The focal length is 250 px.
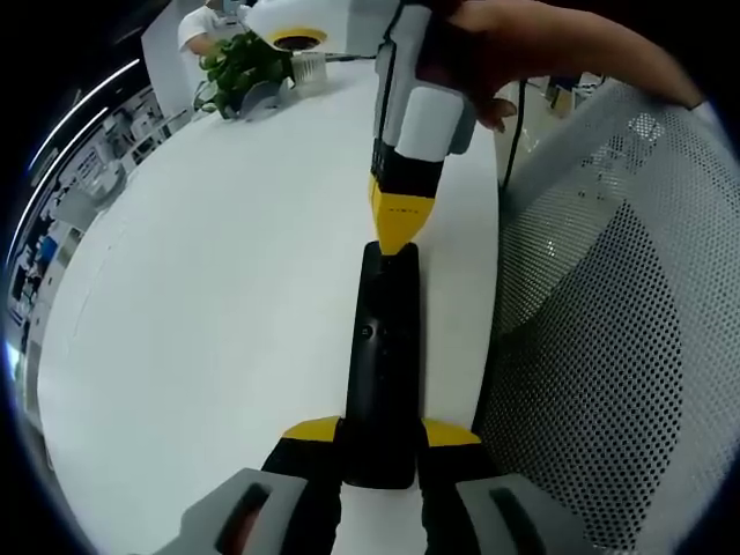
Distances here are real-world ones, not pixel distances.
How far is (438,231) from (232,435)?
0.702ft

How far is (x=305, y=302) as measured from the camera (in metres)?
0.162

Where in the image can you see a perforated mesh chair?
(624, 323)

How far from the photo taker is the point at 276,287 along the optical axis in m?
0.169

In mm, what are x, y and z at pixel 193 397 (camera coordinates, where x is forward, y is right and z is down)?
(127, -138, 73)

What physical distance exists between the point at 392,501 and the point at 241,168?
1.288 ft

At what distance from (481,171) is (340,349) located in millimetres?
241

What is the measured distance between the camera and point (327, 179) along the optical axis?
0.230 meters

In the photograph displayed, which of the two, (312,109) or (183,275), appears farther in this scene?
(312,109)

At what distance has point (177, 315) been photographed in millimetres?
158

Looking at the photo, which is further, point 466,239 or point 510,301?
point 466,239

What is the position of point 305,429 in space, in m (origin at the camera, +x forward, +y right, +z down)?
(0.089, -0.033, 0.056)

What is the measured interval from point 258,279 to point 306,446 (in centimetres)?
13.7

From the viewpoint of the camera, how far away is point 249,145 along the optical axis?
11.94 inches

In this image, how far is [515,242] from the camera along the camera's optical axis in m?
0.184

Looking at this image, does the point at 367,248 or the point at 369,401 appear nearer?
the point at 369,401

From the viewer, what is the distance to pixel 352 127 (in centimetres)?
29.9

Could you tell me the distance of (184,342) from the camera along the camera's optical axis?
0.146m
